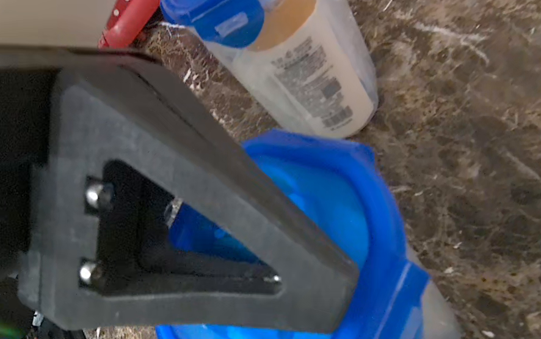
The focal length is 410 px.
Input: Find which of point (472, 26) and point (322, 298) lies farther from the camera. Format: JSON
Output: {"estimate": "point (472, 26)"}
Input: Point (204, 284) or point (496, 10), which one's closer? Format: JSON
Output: {"estimate": "point (204, 284)"}
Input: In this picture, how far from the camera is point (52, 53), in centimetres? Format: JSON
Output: {"estimate_cm": 9.7}
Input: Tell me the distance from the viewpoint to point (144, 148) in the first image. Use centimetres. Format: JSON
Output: {"estimate_cm": 8.9}
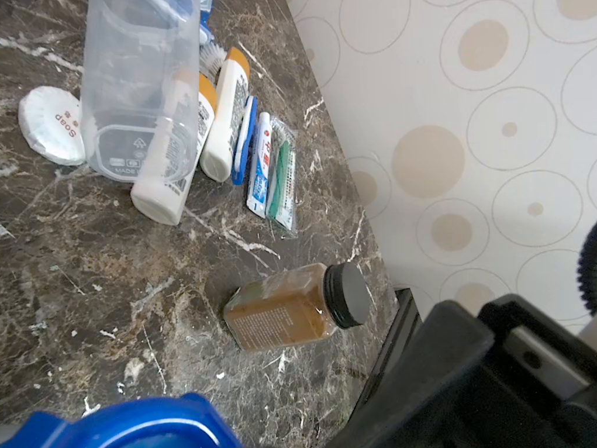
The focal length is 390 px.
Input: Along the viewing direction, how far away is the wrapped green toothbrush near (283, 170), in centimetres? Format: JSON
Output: {"estimate_cm": 41.7}
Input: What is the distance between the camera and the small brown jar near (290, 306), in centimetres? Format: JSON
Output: {"estimate_cm": 27.9}
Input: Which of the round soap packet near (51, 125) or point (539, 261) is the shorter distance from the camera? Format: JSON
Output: {"estimate": "round soap packet near (51, 125)"}
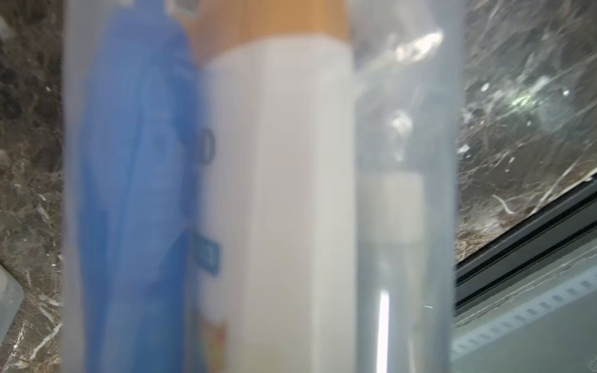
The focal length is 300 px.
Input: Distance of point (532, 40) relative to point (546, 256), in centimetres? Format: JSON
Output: {"estimate_cm": 17.7}
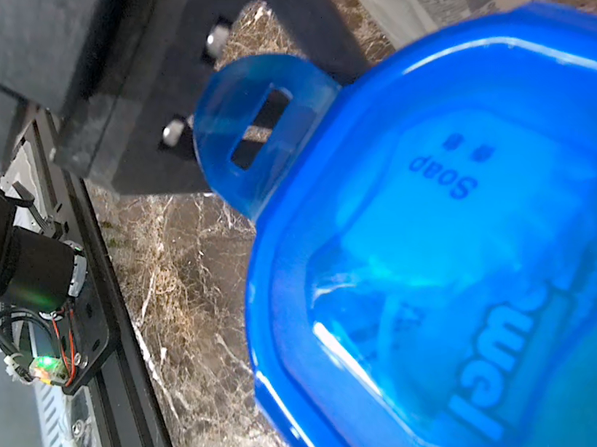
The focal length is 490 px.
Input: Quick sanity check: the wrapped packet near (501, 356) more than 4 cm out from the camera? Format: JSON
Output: {"estimate": true}
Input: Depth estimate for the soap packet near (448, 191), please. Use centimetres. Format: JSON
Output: {"estimate_cm": 9.5}
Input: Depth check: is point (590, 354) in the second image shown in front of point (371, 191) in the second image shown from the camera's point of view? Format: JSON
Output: {"estimate": true}
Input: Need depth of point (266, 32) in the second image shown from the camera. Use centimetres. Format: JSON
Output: {"estimate_cm": 51.4}
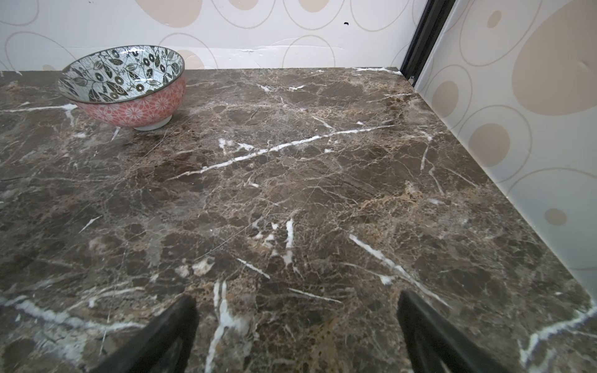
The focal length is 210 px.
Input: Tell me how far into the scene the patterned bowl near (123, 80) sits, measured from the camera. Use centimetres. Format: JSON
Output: {"estimate_cm": 26.0}
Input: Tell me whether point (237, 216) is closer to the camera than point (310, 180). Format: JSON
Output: {"estimate": true}
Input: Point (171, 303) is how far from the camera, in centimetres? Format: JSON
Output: {"estimate_cm": 14.9}
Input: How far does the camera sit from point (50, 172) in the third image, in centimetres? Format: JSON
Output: {"estimate_cm": 13.4}
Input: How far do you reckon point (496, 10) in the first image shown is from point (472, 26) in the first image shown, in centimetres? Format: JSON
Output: {"estimate_cm": 1.4}
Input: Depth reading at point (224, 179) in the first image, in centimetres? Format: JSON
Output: {"estimate_cm": 9.3}
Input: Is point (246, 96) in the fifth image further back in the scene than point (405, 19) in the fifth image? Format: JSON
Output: {"estimate": false}
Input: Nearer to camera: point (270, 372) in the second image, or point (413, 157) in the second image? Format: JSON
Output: {"estimate": "point (270, 372) in the second image"}
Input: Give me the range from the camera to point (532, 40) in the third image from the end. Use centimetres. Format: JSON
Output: {"estimate_cm": 15.1}
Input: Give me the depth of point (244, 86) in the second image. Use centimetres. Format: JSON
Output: {"estimate_cm": 37.0}
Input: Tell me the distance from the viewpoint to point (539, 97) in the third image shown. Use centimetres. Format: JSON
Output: {"estimate_cm": 17.3}
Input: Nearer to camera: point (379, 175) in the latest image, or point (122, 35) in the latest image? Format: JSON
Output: {"estimate": "point (379, 175) in the latest image"}
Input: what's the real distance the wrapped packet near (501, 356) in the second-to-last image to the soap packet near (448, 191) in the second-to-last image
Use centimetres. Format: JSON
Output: {"estimate_cm": 3.0}
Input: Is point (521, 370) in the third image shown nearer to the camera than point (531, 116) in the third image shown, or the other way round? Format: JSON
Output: {"estimate": "point (531, 116) in the third image shown"}
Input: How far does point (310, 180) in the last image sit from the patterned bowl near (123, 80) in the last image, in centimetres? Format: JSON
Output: {"estimate_cm": 26.3}
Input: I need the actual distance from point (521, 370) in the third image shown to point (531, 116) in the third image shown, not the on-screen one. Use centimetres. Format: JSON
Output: {"estimate_cm": 36.6}
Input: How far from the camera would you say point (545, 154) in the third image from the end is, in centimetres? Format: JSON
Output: {"estimate_cm": 20.1}
